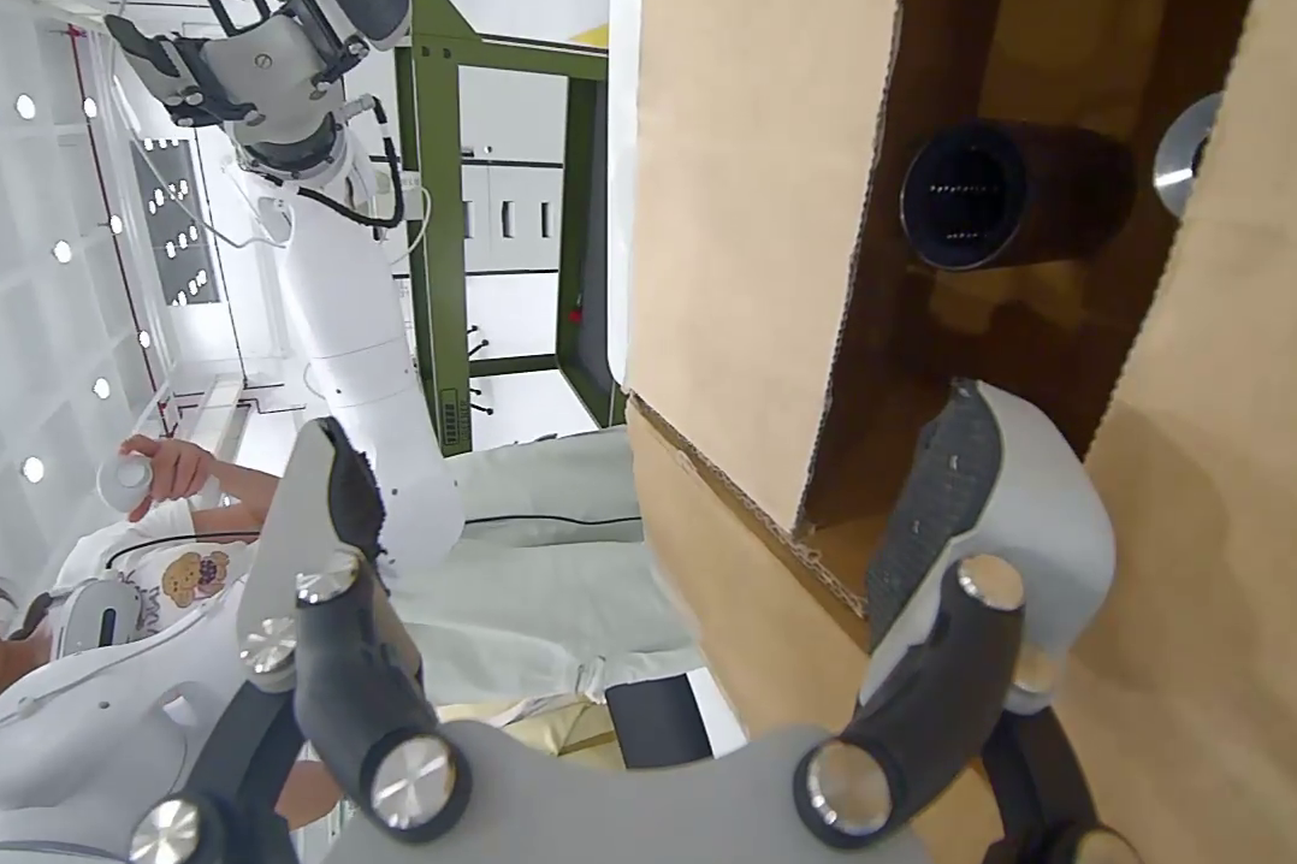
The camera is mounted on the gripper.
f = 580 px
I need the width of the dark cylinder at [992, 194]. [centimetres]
About 4.7 cm.

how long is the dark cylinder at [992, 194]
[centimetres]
I'd put the dark cylinder at [992, 194] at 8.5 cm.

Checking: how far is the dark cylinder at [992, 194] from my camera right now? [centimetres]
Around 19.8 cm.

